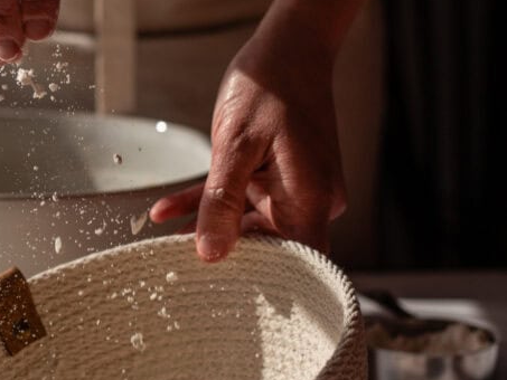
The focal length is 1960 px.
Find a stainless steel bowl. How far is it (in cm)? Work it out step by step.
Location: (428, 364)
Edge pixels: (368, 352), (495, 377)
Size in the image = √((495 − 368)² + (377 − 352)²) = 129 px
Real size ≈ 7.1 cm
Depth = focal length × real size / size in the image = 1960 × 7.1 / 129 = 107.9 cm
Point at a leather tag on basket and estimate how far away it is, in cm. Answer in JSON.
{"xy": [12, 310], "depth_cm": 99.8}
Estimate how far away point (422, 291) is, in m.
1.265
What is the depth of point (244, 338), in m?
1.037
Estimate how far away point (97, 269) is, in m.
1.029
